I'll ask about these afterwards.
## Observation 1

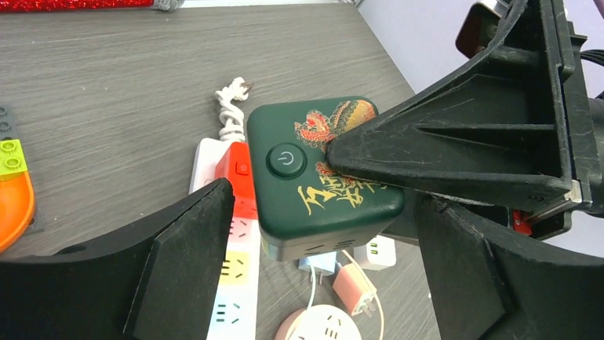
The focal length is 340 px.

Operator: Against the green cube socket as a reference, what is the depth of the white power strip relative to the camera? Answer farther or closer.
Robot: Farther
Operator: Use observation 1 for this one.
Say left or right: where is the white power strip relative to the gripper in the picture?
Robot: Left
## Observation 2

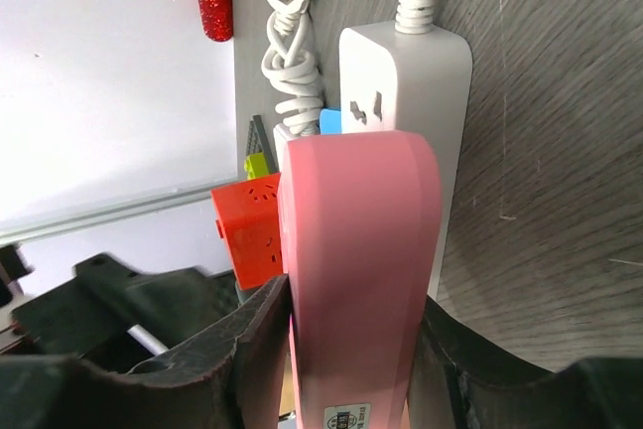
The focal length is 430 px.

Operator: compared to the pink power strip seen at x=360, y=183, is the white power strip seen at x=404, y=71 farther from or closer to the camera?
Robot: Farther
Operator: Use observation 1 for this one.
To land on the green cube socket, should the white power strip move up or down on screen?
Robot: Up
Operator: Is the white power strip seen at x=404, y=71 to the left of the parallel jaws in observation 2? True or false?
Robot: False
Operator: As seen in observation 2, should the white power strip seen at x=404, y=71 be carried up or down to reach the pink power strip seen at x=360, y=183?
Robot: Down
